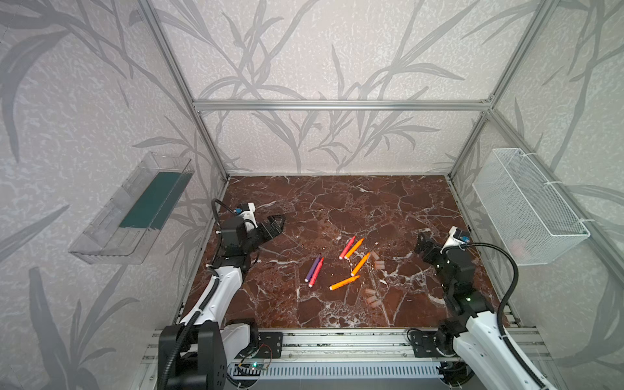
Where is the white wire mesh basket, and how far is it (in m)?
(529, 229), 0.785 m
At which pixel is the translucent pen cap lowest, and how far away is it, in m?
(372, 300), 0.841 m
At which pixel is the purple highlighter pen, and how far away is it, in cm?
(316, 261), 93.4 cm
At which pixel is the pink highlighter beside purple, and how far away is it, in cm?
(320, 266), 91.6 cm
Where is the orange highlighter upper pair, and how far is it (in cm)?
(347, 256), 94.1 cm
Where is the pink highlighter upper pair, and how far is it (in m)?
(353, 238), 0.999 m
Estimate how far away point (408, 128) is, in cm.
108.1
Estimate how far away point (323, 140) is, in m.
1.130
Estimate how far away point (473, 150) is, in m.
1.119
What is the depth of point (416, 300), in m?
0.844
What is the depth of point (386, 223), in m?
1.046
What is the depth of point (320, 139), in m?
1.125
